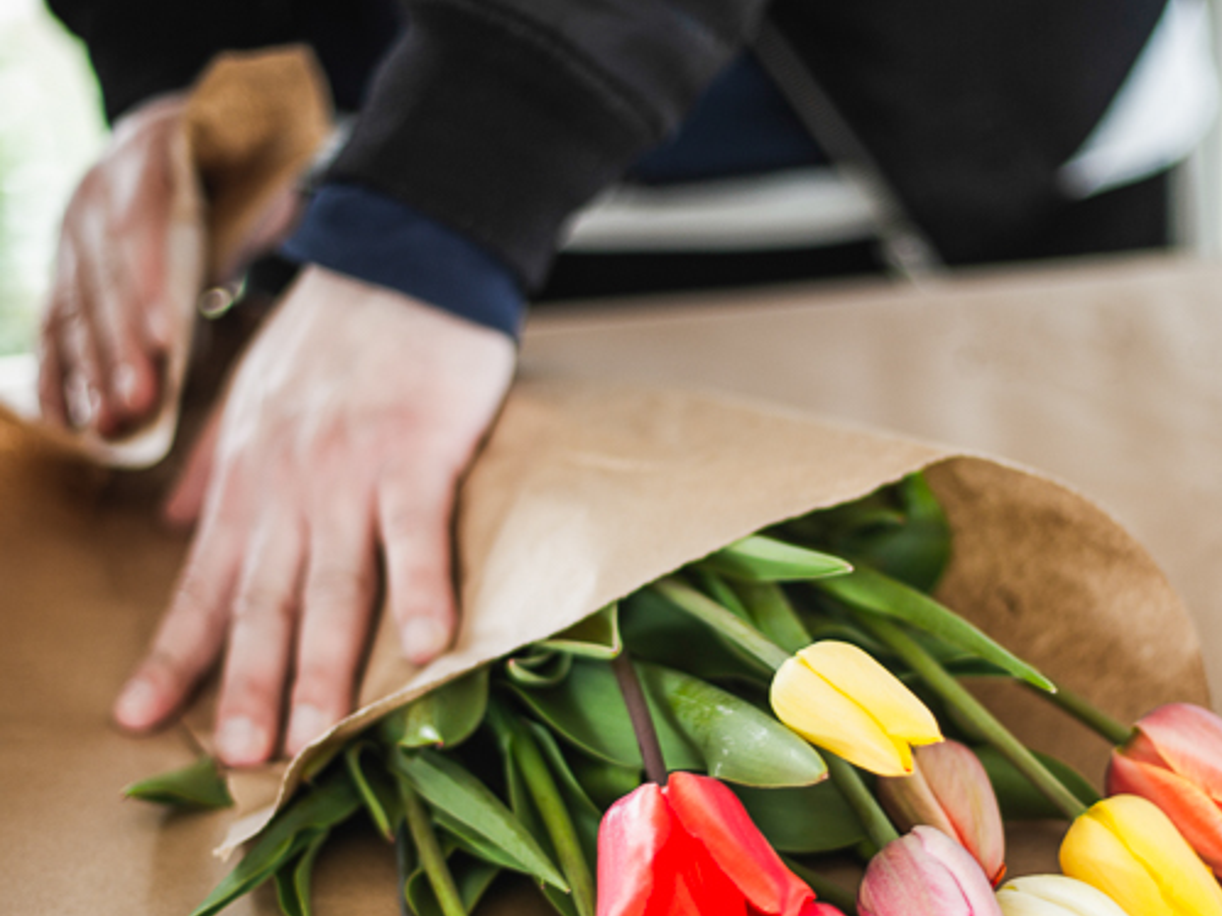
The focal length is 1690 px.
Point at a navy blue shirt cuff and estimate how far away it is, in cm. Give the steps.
Pixel: (405, 255)
Endpoints: (307, 211), (525, 307)
Apparent size = sqrt((525 - 307)**2 + (307 - 211)**2) = 238 px
Real size ~ 9.3 cm
Depth = focal length * real size / apparent size = 1690 * 9.3 / 238 = 66.0 cm
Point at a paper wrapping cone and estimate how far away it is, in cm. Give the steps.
Pixel: (745, 478)
Endpoints: (202, 713), (1157, 566)
Apparent size = sqrt((1157 - 202)**2 + (713 - 566)**2) = 966 px
Real size ~ 33.1 cm
Depth = focal length * real size / apparent size = 1690 * 33.1 / 966 = 57.9 cm
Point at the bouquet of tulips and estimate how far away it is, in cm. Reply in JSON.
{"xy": [740, 819], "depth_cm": 45.4}
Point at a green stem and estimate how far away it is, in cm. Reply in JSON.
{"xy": [584, 887], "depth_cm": 49.5}
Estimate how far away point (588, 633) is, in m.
0.54
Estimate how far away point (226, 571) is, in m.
0.67
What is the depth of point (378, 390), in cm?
64.8
